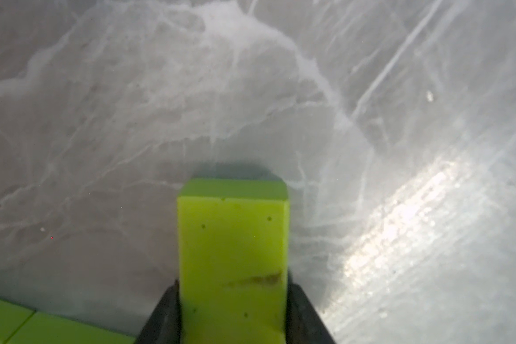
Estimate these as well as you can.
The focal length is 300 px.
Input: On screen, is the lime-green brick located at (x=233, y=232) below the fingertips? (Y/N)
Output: N
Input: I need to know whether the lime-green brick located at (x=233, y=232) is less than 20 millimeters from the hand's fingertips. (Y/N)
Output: N
